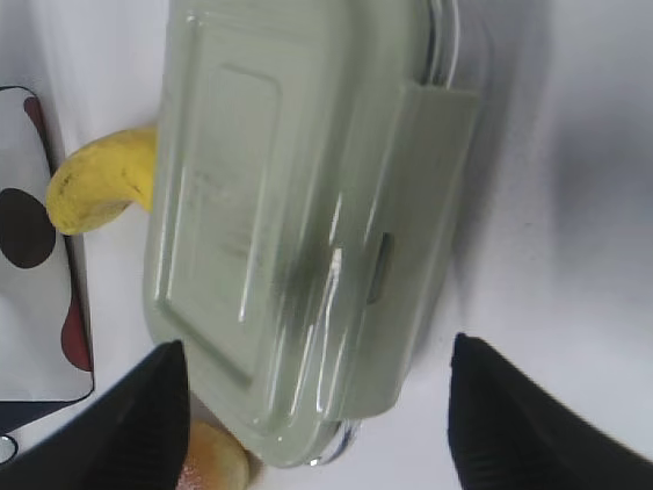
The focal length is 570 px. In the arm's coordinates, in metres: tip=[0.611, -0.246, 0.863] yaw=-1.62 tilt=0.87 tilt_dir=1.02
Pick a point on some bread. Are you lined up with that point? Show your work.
Bread: pixel (212, 482)
Where the gripper would land, going straight down: (497, 329)
Offset right in the picture: about -0.119 m
Offset up in the picture: about -0.078 m
Picture right, in the arm's axes = (cos(yaw), sin(yaw)) = (cos(-1.62), sin(-1.62)) = (-0.049, -0.999)
Picture up, in the arm's axes = (-sin(yaw), cos(yaw)) = (0.999, -0.049)
Move = offset right * picture right + offset up * picture up = -0.119 * (-0.049, -0.999) + (-0.078) * (0.999, -0.049) = (-0.072, 0.123) m
New position = tip + move = (0.611, -0.246) + (-0.072, 0.123) = (0.539, -0.123) m
Length of the move = sqrt((-0.072)^2 + 0.123^2) = 0.143 m
Lined up (within 0.02 m)? 0.143 >= 0.02, so no
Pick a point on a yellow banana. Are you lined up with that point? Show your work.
Yellow banana: pixel (109, 174)
Where the gripper would land, going straight down: (497, 329)
Offset right in the picture: about -0.180 m
Offset up in the picture: about 0.057 m
Picture right, in the arm's axes = (cos(yaw), sin(yaw)) = (cos(-1.62), sin(-1.62)) = (-0.049, -0.999)
Picture up, in the arm's axes = (-sin(yaw), cos(yaw)) = (0.999, -0.049)
Move = offset right * picture right + offset up * picture up = -0.180 * (-0.049, -0.999) + 0.057 * (0.999, -0.049) = (0.066, 0.177) m
New position = tip + move = (0.611, -0.246) + (0.066, 0.177) = (0.677, -0.069) m
Length of the move = sqrt(0.066^2 + 0.177^2) = 0.189 m
Lined up (within 0.02 m)? 0.189 >= 0.02, so no
